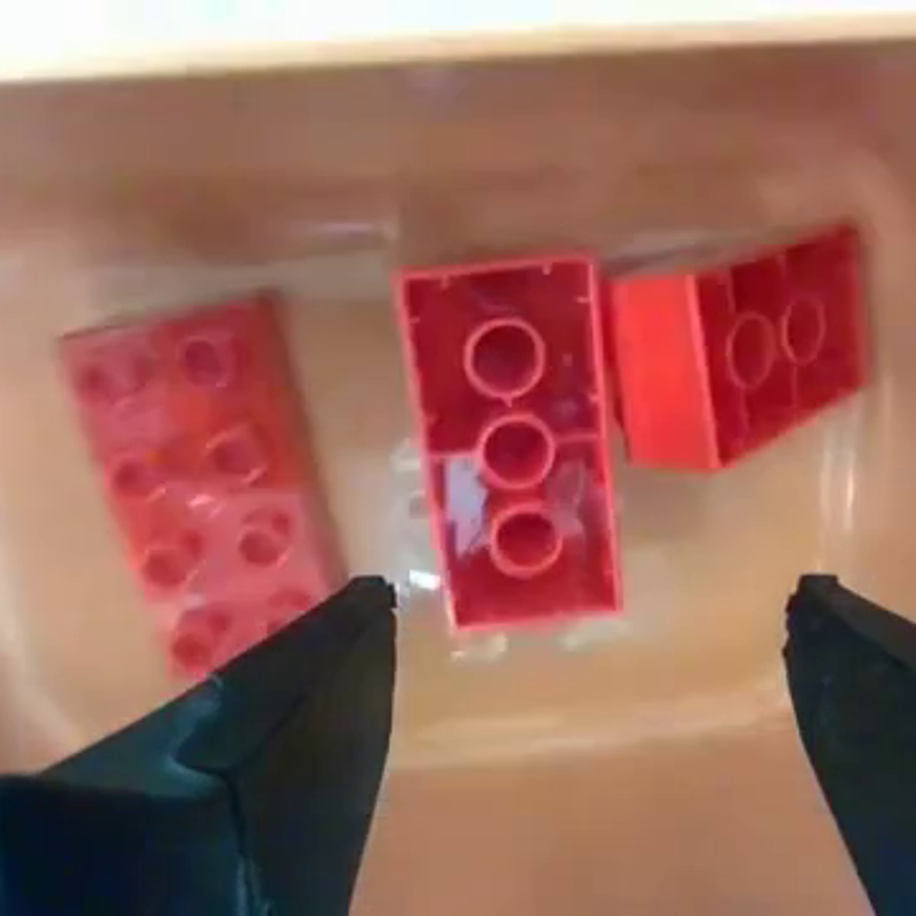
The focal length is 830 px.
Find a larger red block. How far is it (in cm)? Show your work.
Location: (181, 380)
Endpoints: (112, 510), (312, 460)
Apparent size = √((312 − 112)² + (510 − 460)²) = 206 px
Real size ≈ 3.6 cm
Depth = focal length × real size ÷ apparent size = 830 × 3.6 ÷ 206 = 14.5 cm
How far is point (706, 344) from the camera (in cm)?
12.9
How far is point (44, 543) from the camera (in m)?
0.162
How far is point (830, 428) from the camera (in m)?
0.161
